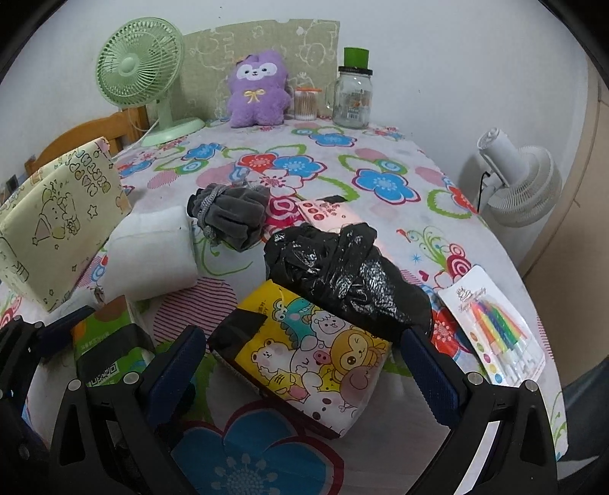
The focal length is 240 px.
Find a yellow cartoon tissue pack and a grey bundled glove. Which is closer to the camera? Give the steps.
Yellow cartoon tissue pack: pixel (304, 350), depth ≈ 9.5 cm
Grey bundled glove: pixel (228, 217), depth ≈ 15.4 cm
Compare the depths: 9.5 < 15.4
Answer: yellow cartoon tissue pack
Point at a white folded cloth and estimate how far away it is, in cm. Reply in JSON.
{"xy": [152, 259], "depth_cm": 13.2}
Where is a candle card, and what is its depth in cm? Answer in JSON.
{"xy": [495, 327], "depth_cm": 11.5}
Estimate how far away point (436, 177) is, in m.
0.283
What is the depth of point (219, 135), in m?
0.399
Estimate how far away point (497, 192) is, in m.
0.465
